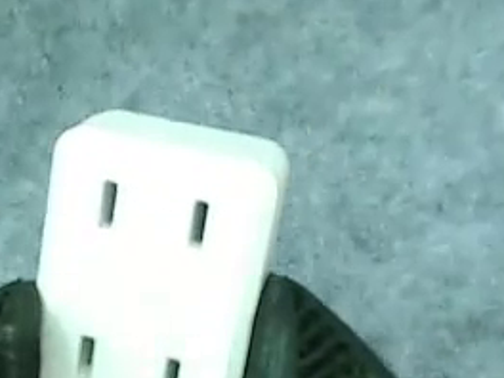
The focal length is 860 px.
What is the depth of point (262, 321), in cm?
12.3
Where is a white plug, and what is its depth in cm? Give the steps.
Pixel: (161, 214)
Edges: (41, 292), (249, 333)
Span in the image = √((249 - 41)² + (333 - 292)²) = 212 px
Real span ≈ 3.0 cm
Depth = focal length × real span / span in the image = 860 × 3.0 / 212 = 12.2 cm
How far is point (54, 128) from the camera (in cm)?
19.0
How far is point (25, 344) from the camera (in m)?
0.119
